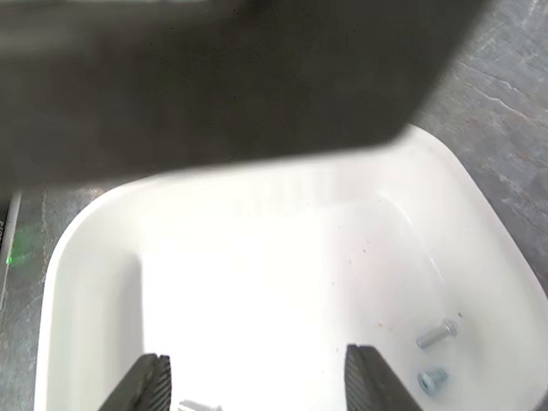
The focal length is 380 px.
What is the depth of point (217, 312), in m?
0.254
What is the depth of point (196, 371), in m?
0.236
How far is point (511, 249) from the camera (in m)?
0.208
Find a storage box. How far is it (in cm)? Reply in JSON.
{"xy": [51, 283], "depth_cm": 20.8}
